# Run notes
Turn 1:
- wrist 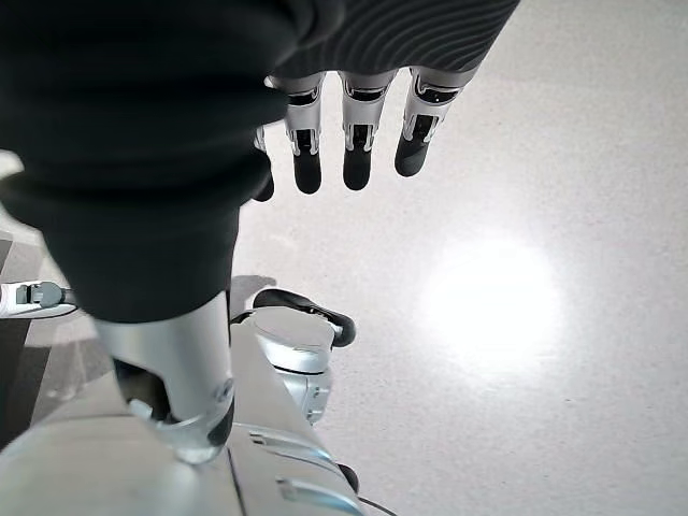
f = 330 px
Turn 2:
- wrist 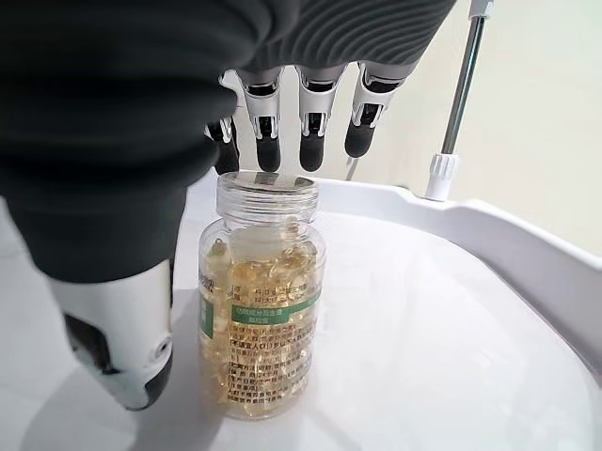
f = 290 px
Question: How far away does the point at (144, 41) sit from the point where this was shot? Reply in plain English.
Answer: The point at (144, 41) sits 4.0 cm from the camera.

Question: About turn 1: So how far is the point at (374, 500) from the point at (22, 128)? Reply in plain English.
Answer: The point at (374, 500) and the point at (22, 128) are 72.4 cm apart.

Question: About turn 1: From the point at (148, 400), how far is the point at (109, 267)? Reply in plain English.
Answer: The point at (148, 400) and the point at (109, 267) sit about 3.3 cm from each other.

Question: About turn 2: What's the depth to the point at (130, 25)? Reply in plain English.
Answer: Along the camera's viewing axis, the point at (130, 25) is 3.9 cm out.

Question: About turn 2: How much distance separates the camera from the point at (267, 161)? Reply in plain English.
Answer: The range from the camera to the point at (267, 161) is 15.8 cm.

